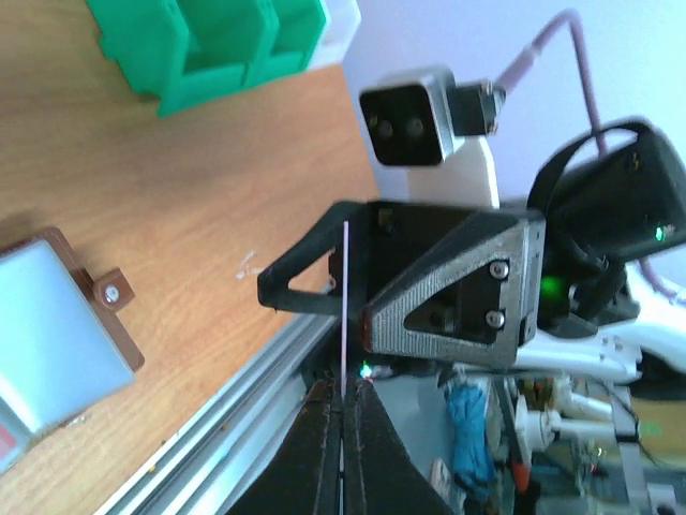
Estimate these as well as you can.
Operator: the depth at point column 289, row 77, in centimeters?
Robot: 53.1 cm
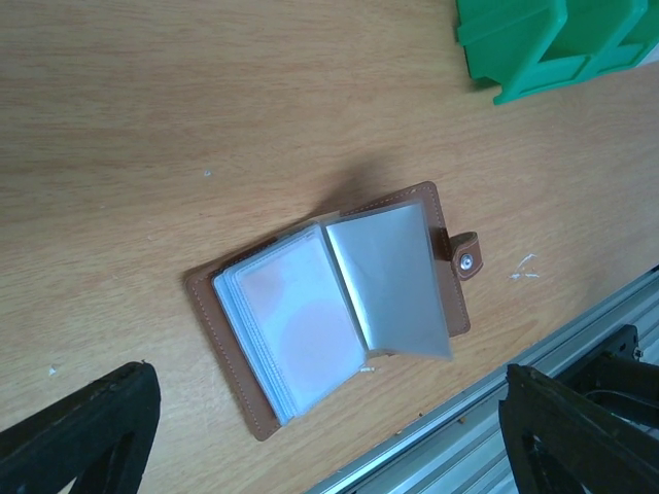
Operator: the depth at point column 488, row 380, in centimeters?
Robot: 35.4 cm
